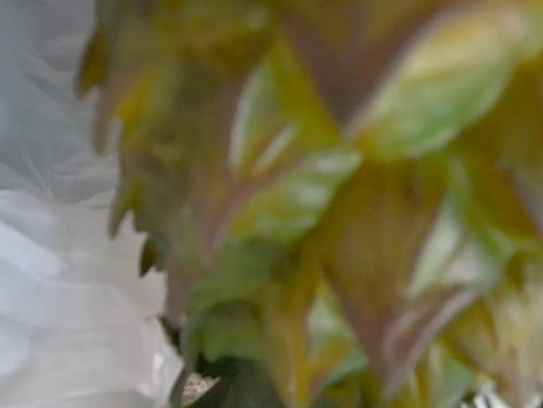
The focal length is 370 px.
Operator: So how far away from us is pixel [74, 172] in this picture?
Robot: 182 mm.
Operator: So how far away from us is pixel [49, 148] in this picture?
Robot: 180 mm.
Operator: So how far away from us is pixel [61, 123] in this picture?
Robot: 177 mm.
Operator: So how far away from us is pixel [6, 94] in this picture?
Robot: 174 mm.
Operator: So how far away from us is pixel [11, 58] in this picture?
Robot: 171 mm.
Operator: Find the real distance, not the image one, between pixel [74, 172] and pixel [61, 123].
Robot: 19 mm.
